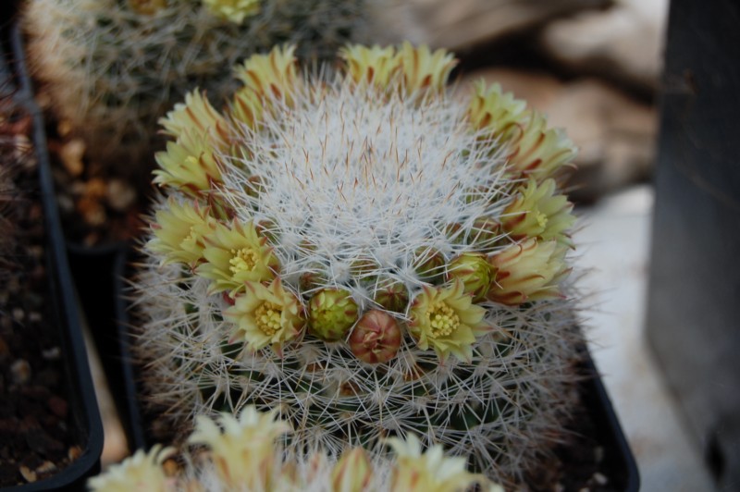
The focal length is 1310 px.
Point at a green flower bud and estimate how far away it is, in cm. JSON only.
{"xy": [331, 313], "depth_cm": 23.8}
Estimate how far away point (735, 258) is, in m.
0.33
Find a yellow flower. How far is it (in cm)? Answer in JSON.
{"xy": [447, 321], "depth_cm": 23.7}
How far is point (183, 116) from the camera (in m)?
0.27
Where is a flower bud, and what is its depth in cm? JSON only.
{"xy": [376, 338], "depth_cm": 23.6}
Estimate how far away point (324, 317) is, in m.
0.24
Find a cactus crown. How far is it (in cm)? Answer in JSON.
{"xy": [365, 258], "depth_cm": 24.4}
